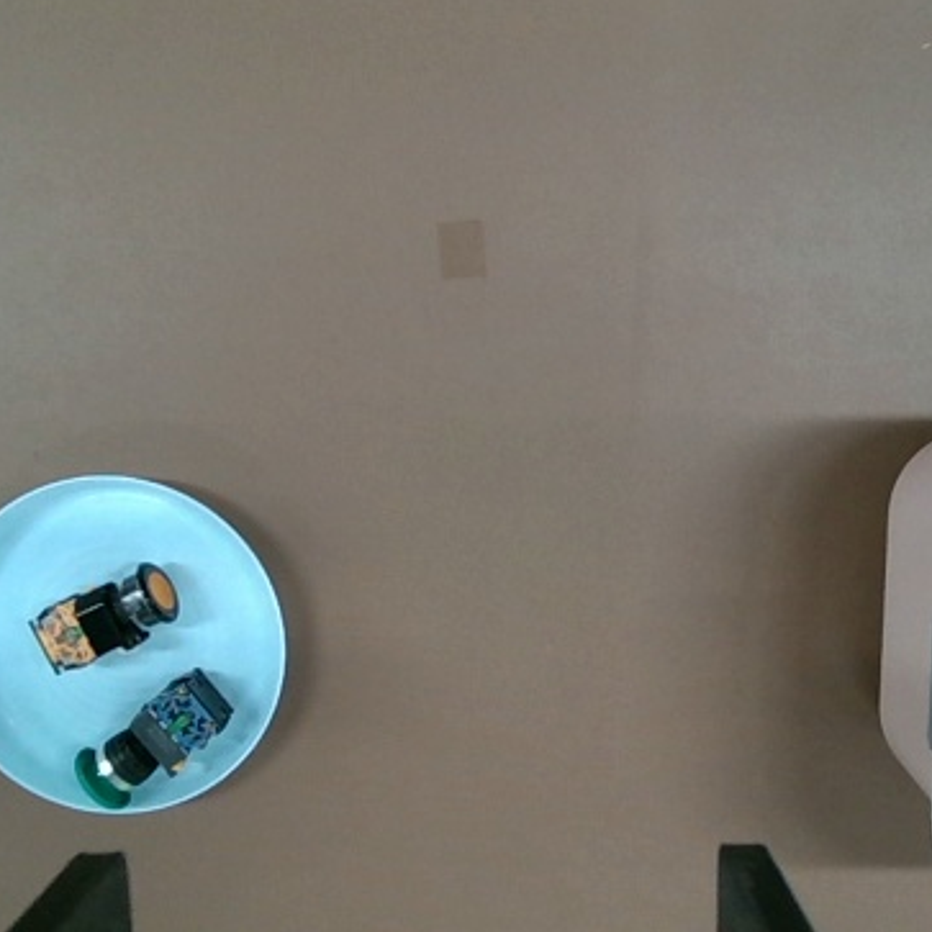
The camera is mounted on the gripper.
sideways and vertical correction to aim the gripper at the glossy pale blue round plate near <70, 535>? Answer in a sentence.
The planar move that aligns the end effector with the glossy pale blue round plate near <70, 535> is 22.0 cm left and 0.7 cm up.

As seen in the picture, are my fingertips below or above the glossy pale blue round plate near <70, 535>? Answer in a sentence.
The fingertips appear below the glossy pale blue round plate near <70, 535> in the picture.

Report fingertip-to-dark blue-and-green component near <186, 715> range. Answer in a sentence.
The straight-line distance between the gripper tips and the dark blue-and-green component near <186, 715> is 39.3 cm.

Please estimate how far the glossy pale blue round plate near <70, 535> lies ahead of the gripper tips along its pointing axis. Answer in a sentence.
Only counting the approach direction, the glossy pale blue round plate near <70, 535> is forward of the fingertip plane by 37.7 cm.

